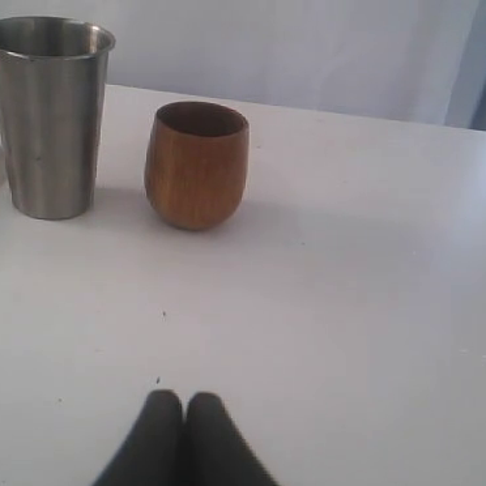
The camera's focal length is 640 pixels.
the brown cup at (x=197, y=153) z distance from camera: 44.3 centimeters
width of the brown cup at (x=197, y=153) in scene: 7.3 centimeters
